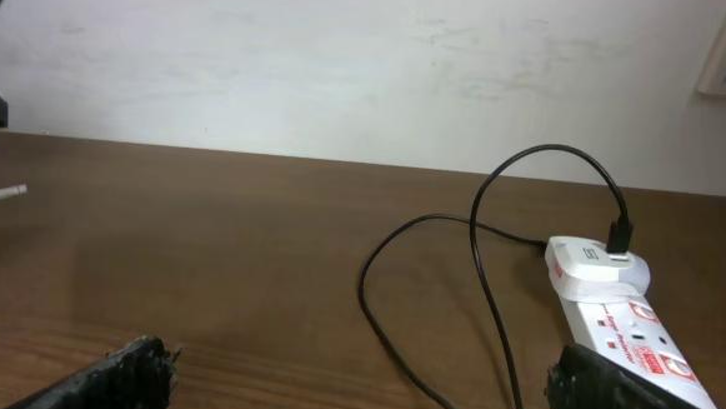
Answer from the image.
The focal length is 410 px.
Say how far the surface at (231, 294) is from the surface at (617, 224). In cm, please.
33.2 cm

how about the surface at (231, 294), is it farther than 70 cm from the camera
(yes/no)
No

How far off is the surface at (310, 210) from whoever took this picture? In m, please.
0.501 m

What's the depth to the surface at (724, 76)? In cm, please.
50.0 cm

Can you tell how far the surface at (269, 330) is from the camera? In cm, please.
32.8 cm

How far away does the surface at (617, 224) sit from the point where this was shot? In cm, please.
32.2 cm

